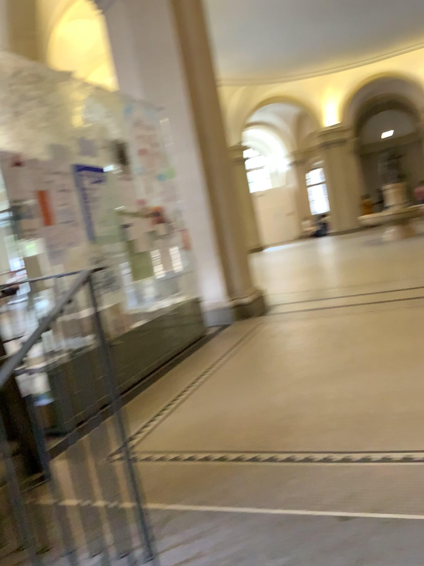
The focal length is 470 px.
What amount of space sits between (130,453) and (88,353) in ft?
3.87

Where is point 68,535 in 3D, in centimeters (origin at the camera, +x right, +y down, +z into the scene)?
(-56, 98, 182)

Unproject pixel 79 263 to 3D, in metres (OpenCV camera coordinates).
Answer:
(-0.91, -0.12, 3.22)

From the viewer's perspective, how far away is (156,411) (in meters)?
3.00

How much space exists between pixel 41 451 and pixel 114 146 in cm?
277

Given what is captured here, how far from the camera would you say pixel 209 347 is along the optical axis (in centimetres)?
446

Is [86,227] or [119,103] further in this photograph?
[119,103]

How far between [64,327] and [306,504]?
2204 mm

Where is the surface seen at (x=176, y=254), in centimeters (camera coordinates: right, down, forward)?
(-38, -28, 492)

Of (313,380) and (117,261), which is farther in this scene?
(117,261)

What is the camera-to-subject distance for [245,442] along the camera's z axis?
2.33m

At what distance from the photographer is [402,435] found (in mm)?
2100

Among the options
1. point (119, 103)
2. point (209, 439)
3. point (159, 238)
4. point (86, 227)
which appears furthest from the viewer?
point (159, 238)

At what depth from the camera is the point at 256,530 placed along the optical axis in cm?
163

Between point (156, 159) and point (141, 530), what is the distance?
3.81m

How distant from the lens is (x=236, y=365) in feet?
12.2

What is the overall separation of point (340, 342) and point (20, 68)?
2.99 m

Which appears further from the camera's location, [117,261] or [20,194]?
[117,261]

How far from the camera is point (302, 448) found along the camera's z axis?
2148 millimetres

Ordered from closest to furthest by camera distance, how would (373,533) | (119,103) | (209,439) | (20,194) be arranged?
(373,533) → (209,439) → (20,194) → (119,103)

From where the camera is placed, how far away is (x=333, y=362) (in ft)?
10.8

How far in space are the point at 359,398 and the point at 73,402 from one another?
175 centimetres

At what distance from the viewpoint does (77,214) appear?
338cm
